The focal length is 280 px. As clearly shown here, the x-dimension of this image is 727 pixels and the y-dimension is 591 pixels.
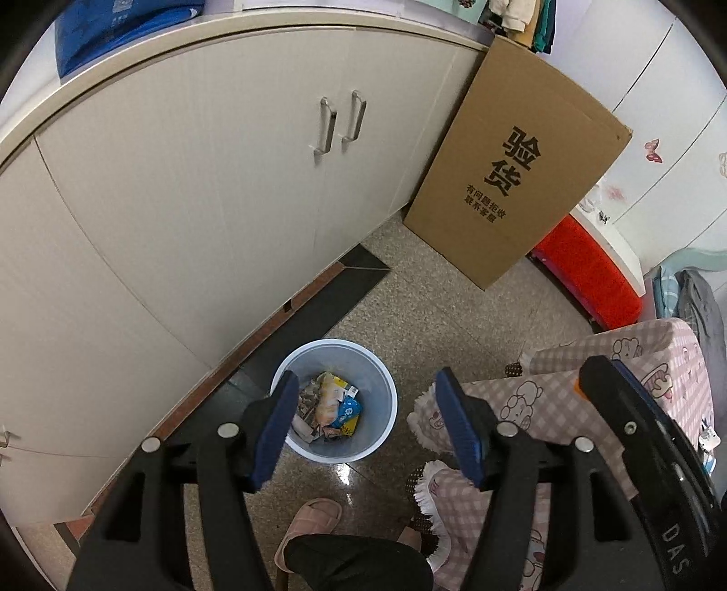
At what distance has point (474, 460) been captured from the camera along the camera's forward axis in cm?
6.7

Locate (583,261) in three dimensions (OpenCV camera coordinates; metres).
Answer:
(0.970, -0.191, 0.962)

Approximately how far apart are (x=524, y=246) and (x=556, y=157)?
0.331m

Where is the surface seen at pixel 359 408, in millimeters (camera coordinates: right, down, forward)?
(-16, 267, 680)

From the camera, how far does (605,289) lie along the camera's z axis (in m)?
0.940

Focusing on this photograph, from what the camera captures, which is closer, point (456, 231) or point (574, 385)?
point (574, 385)

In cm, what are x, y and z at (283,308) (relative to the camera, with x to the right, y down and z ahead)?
(-24.6, 1.2, 81.3)

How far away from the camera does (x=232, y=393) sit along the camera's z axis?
0.683 meters

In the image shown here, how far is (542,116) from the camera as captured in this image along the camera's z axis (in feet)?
1.594

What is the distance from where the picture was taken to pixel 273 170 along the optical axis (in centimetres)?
35.1

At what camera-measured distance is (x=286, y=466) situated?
625mm

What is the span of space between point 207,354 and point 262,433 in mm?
590

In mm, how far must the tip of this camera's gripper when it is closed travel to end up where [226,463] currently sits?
81

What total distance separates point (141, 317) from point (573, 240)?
1.401 metres

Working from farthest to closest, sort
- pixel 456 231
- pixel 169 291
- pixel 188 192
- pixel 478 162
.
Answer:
pixel 456 231 > pixel 478 162 > pixel 169 291 > pixel 188 192

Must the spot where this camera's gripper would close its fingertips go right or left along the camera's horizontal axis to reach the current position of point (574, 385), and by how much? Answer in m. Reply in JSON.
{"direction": "right", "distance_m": 0.254}

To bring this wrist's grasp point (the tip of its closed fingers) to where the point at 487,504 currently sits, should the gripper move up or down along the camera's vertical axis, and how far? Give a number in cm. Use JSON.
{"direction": "down", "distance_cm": 20.2}

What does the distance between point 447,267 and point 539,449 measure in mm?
1026

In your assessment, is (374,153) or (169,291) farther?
(374,153)

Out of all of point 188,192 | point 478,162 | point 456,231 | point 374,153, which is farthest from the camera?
point 456,231

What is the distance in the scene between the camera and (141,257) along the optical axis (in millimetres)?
247

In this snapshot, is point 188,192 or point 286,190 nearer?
point 188,192

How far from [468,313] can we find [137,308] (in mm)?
967

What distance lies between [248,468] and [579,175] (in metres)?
0.855

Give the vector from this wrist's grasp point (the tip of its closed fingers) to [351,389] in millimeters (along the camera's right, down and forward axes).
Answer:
(-38, 181, 556)

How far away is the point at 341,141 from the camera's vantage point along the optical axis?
424mm

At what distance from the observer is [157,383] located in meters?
0.431
